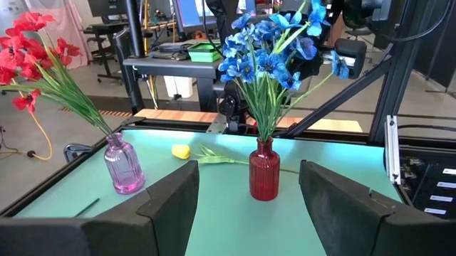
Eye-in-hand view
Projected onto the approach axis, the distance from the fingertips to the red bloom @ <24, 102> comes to 198 millimeters.
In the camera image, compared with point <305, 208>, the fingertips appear higher.
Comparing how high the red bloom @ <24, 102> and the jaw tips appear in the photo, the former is higher.
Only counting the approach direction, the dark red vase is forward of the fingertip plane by 278 millimeters.
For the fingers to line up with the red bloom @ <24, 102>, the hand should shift 283 millimeters left.
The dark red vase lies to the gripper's right.
